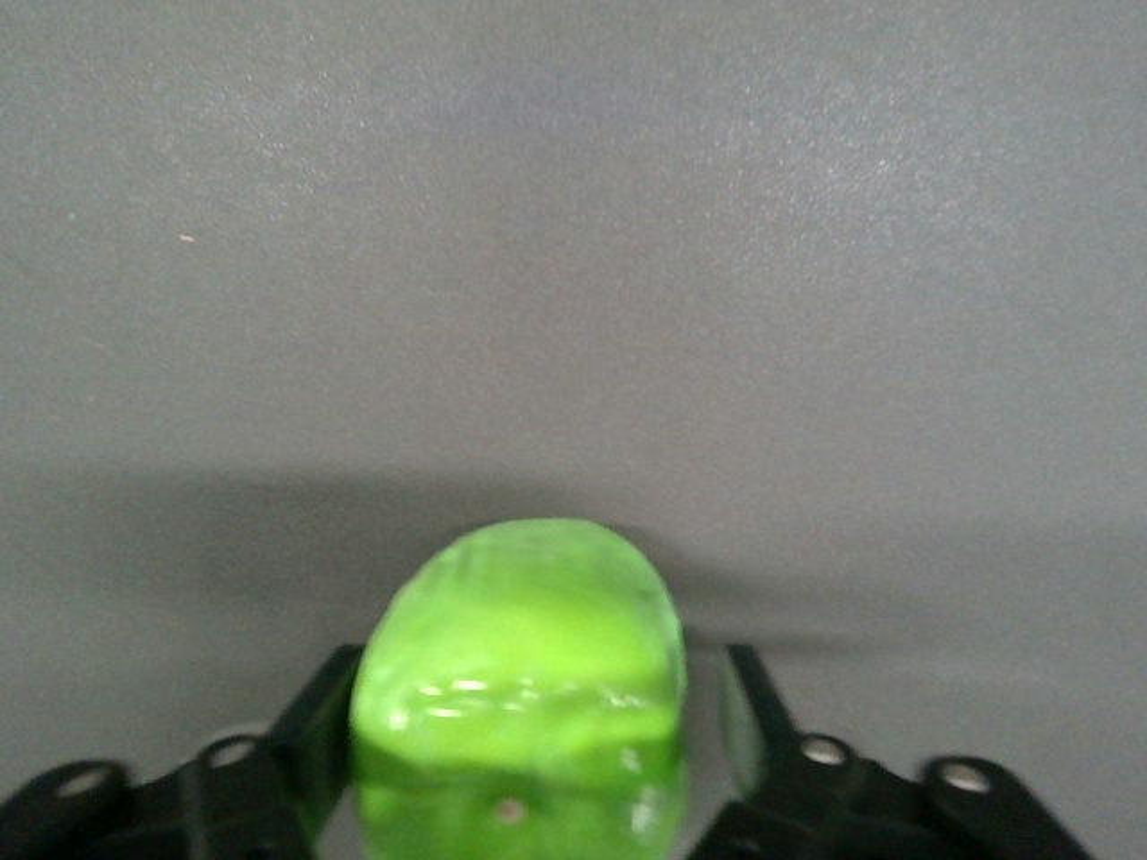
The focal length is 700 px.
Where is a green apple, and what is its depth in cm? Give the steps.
Location: (520, 685)
Edges: (353, 689), (683, 689)
Size in the image = 683 - 353 = 330 px
True size ≈ 6.3 cm
Distance = focal length * true size / size in the image = 700 * 6.3 / 330 = 13.4 cm
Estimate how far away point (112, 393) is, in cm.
17.9
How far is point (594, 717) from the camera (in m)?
0.12
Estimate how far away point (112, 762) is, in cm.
10.6
